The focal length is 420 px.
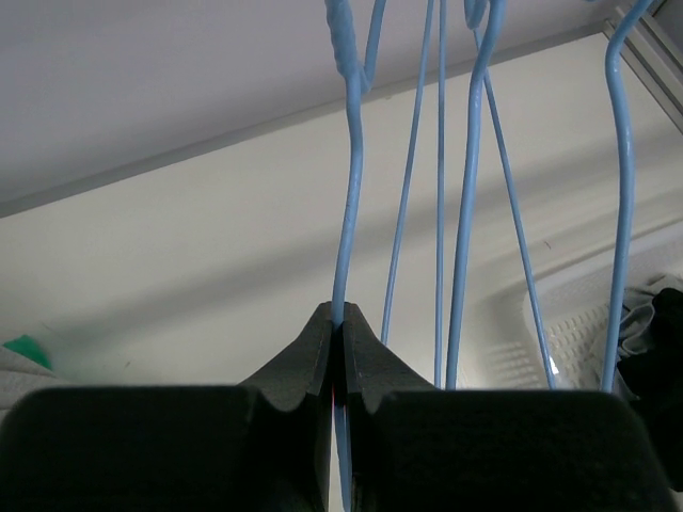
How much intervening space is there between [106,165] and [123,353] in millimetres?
275

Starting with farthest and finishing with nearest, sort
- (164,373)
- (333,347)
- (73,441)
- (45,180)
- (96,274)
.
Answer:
(45,180) > (96,274) > (164,373) > (333,347) > (73,441)

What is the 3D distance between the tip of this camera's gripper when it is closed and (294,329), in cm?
37.8

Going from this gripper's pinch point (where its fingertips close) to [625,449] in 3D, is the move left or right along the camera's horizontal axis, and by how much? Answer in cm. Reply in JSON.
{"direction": "right", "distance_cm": 2.3}

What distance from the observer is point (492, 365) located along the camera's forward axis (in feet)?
1.631

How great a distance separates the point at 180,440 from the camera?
32 millimetres

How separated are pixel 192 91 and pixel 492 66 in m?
0.440

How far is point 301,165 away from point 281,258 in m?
0.139

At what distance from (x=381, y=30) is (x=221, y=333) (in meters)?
0.439

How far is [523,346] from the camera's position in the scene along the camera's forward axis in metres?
0.503

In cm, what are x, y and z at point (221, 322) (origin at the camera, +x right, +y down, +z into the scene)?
(-15.3, 7.5, 52.2)

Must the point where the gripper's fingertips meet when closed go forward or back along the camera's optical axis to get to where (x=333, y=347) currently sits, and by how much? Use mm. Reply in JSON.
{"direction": "back", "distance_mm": 34}

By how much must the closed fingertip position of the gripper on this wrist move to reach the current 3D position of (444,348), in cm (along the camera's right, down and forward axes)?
(12.3, 8.6, 35.7)

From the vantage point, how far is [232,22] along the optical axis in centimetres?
46.6

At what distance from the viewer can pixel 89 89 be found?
480 mm

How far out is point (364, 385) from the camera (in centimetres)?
7.8

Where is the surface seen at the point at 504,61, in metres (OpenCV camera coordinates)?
(0.246, -0.309, 0.638)

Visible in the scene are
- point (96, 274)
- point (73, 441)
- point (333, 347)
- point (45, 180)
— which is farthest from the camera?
point (45, 180)

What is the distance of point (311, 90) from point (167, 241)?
0.959 ft

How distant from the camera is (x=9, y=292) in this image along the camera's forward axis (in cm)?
54.0

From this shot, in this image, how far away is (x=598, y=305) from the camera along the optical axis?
0.508 metres

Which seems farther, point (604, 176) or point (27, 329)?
point (604, 176)

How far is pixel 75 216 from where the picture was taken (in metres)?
0.573

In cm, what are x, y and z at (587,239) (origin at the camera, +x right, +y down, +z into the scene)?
(31.8, -3.0, 54.3)

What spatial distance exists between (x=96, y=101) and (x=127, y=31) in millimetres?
108

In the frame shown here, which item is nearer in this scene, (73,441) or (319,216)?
(73,441)
